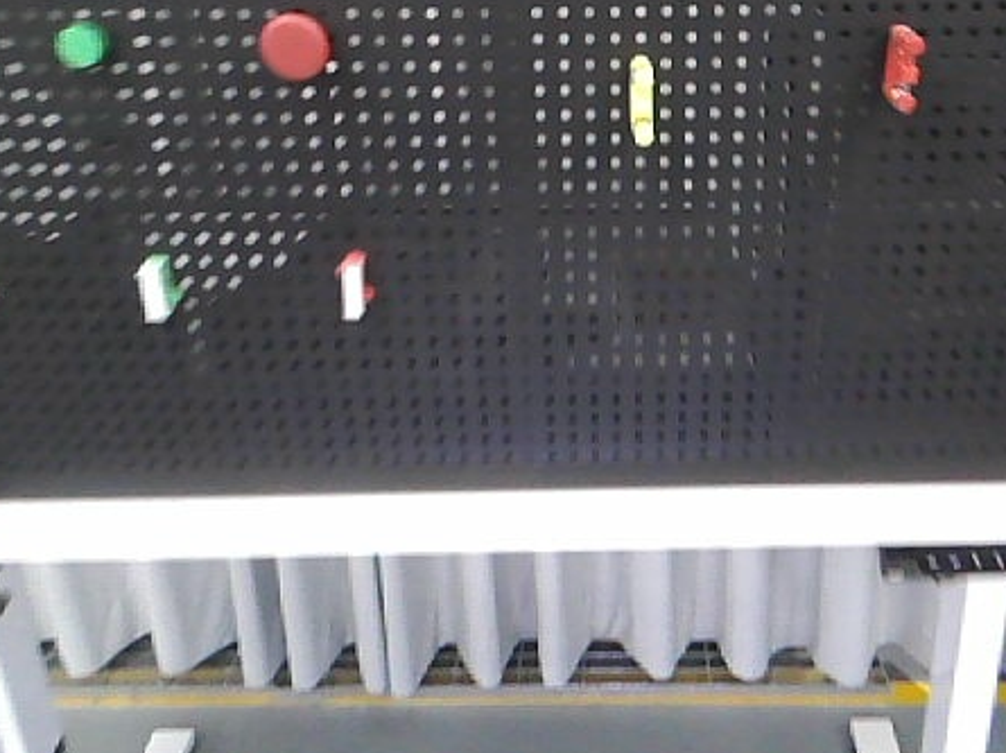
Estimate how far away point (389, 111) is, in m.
0.702
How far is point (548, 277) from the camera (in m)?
0.759
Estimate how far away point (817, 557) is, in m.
1.768
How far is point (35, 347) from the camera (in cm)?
77.4
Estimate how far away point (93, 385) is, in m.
0.794
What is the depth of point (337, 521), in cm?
81.2
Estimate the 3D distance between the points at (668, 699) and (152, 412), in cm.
121.0
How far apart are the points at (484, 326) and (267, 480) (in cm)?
21.0
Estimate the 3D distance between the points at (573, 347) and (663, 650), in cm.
111.1
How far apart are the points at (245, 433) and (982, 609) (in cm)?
78.8
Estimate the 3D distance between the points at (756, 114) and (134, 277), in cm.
43.2
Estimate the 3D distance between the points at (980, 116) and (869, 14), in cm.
10.1
